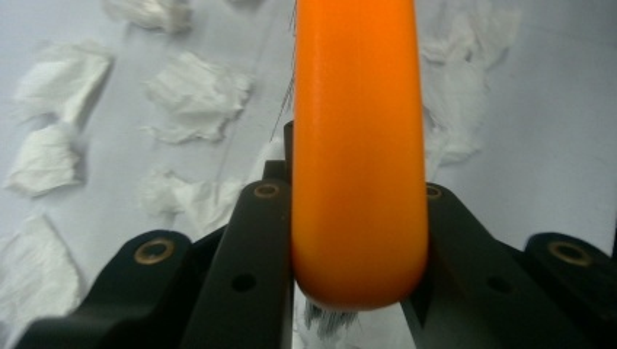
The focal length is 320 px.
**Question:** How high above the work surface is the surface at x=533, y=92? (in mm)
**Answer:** approx. 0 millimetres

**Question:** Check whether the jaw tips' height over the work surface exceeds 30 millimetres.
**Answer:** yep

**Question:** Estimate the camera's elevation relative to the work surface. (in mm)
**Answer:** approx. 164 millimetres

